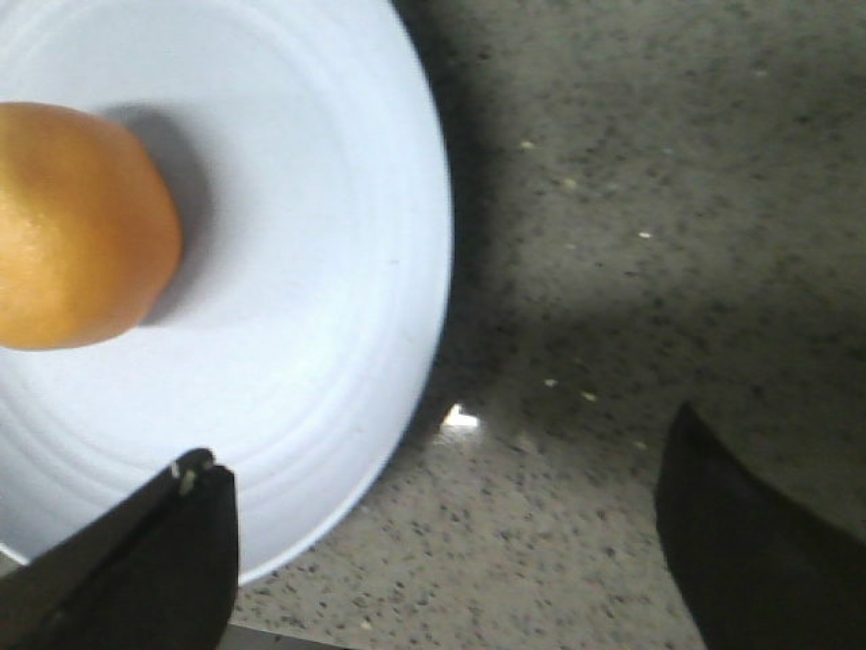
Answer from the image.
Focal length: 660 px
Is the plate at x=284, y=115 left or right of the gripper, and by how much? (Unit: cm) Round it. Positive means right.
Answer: -5
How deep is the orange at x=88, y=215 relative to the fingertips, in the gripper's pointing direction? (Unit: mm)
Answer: 79
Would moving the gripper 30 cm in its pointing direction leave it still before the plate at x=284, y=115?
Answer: No
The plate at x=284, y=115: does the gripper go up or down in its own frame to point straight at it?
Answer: up
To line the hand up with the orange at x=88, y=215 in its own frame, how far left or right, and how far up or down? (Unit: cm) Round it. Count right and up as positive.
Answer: (-10, 3)
